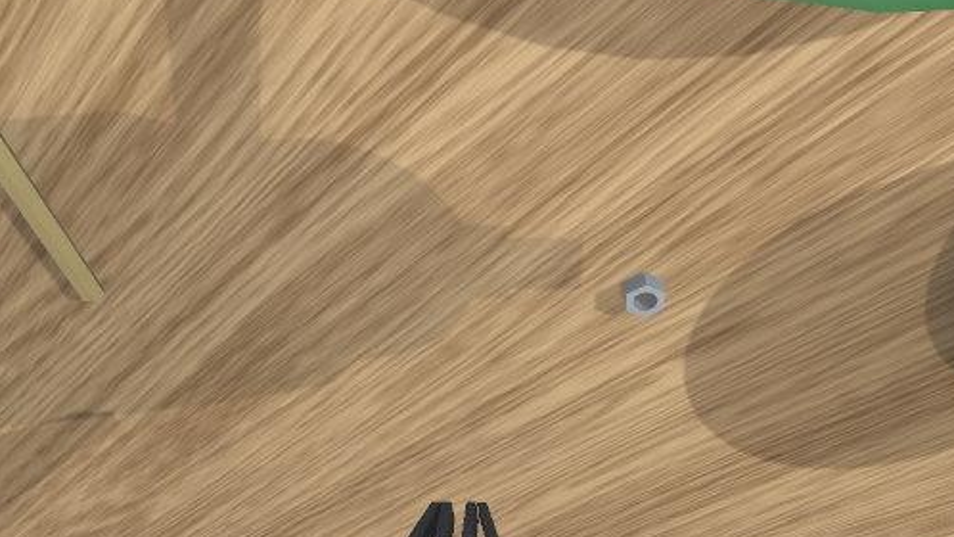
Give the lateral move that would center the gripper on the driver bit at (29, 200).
left by 0.10 m
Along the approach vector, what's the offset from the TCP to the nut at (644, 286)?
0.07 m
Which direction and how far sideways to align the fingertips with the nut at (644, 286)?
right by 0.04 m
